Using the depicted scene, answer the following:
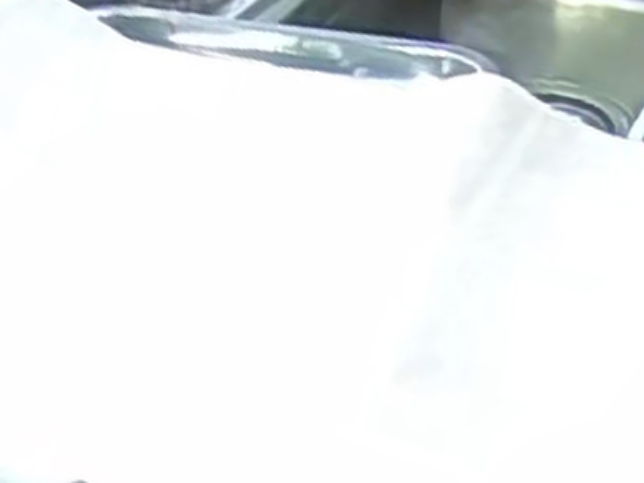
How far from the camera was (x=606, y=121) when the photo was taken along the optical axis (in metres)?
0.799

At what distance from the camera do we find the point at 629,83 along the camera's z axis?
0.869m

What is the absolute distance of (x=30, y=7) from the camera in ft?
2.326

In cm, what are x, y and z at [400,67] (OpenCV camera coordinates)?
(4.1, -9.1, 66.0)

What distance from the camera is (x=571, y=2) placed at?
36.09 inches

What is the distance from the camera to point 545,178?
22.77 inches

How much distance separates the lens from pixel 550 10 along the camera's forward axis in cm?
91.2

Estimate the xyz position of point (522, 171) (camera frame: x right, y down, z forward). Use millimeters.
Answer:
(91, -32, 576)

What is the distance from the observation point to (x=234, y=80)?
0.689 m

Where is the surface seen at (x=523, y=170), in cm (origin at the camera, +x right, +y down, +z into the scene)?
(9.2, -3.2, 57.6)

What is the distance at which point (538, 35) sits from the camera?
907 millimetres

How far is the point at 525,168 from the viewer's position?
57.6 cm
